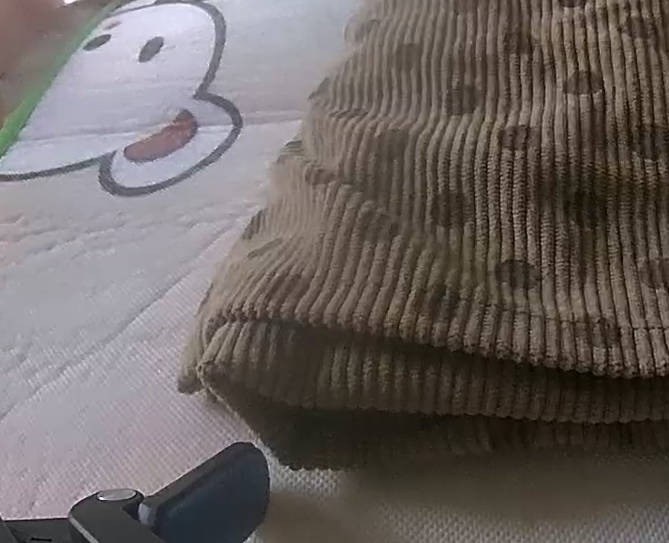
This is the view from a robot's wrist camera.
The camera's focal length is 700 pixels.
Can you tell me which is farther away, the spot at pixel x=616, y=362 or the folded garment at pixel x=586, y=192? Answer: the folded garment at pixel x=586, y=192
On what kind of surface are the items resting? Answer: They are resting on a whitish, textured, mat-like surface printed with a cartoon face.
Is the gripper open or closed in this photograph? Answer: Unclear from this view
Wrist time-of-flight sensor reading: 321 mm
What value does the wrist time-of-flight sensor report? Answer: The wrist time-of-flight sensor reports 321 mm.
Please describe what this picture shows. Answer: The picture shows a brown, ribbed fabric item with dark dots, folded on a pale surface bearing a cartoon face, with part of a dark gripper at the lower left.
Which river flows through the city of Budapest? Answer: The Danube
